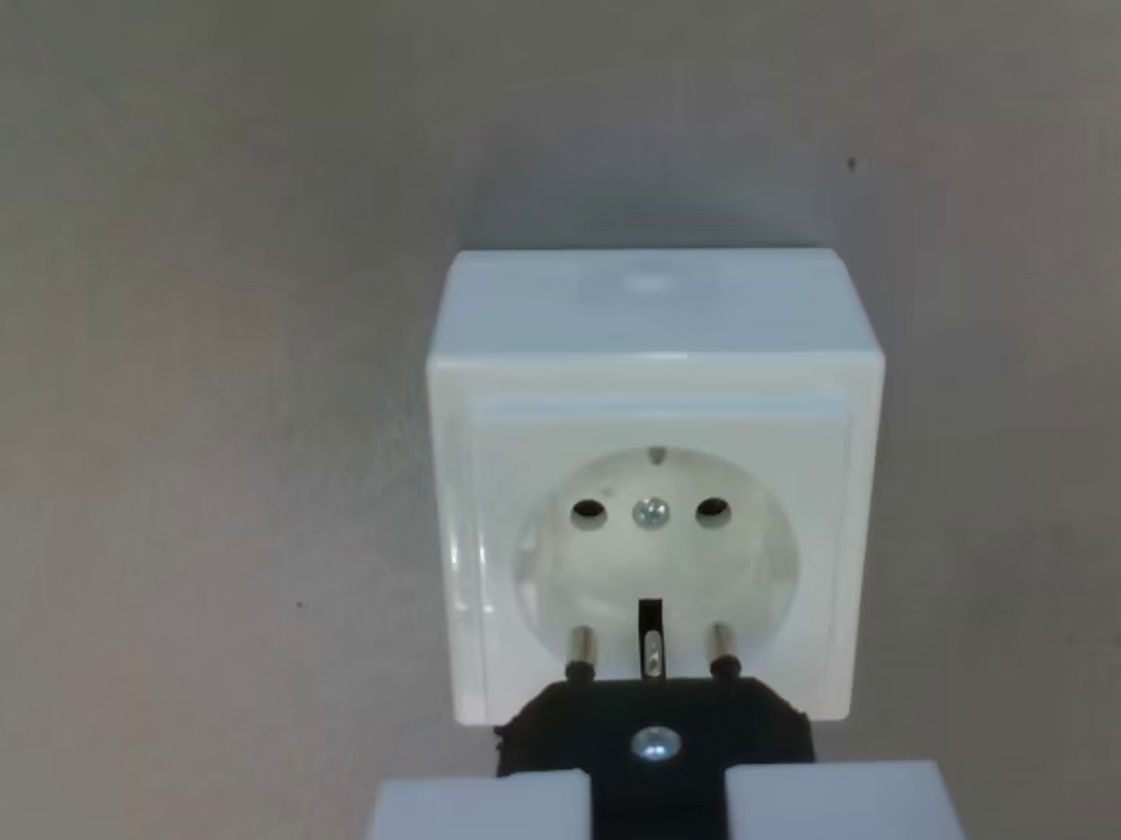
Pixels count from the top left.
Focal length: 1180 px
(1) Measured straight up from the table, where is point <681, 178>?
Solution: Around 0 mm.
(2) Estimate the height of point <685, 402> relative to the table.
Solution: Around 57 mm.
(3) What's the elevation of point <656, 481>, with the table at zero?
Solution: Around 40 mm.
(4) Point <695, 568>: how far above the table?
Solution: Around 42 mm.
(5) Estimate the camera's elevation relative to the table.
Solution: Around 184 mm.
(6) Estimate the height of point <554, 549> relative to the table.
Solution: Around 43 mm.
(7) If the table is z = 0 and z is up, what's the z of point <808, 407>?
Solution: Around 57 mm.
